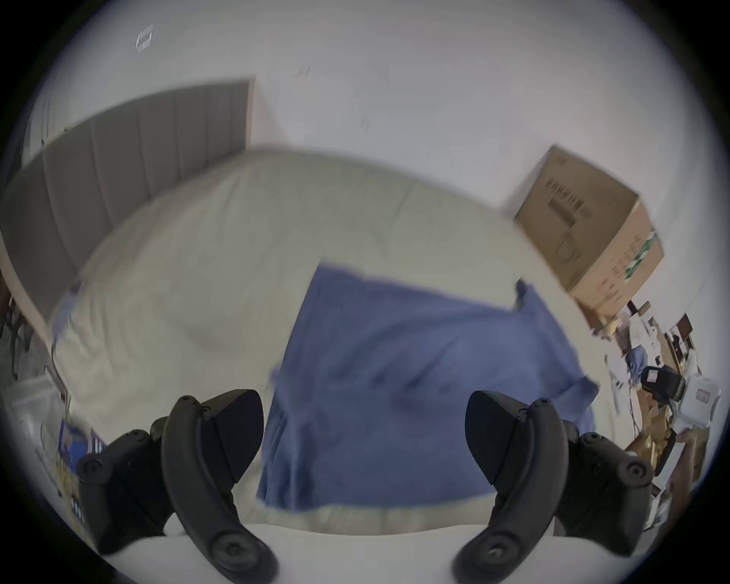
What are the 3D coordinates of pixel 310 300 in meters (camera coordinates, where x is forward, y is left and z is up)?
(0.315, 0.081, -0.011)

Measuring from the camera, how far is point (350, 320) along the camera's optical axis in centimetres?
30.4

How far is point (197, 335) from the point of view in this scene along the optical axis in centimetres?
22.9

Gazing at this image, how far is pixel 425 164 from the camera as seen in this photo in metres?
0.91

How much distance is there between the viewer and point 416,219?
56.9 centimetres

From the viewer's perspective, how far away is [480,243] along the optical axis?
1.922 feet

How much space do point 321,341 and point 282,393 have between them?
0.08m

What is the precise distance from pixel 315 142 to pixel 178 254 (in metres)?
0.88

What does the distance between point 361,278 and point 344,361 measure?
15.3cm

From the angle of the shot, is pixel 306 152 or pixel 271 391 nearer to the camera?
pixel 271 391

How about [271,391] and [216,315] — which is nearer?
[271,391]

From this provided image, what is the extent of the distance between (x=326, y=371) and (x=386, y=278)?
0.652 ft

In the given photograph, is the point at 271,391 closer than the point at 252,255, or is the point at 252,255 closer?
the point at 271,391

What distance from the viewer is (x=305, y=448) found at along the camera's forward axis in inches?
7.06

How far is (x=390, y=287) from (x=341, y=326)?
4.60 inches

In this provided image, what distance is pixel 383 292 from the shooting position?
35.4 cm

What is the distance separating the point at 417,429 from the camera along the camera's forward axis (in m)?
0.22

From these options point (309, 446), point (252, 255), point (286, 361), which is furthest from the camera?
point (252, 255)

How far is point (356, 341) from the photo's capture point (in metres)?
0.28

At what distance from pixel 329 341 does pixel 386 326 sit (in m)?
0.08

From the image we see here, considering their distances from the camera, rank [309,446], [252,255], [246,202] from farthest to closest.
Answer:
[246,202], [252,255], [309,446]

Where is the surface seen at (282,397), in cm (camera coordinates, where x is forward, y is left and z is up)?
(21.2, 9.2, -11.6)

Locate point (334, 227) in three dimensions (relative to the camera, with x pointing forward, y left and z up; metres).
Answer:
(0.447, 0.067, 0.140)
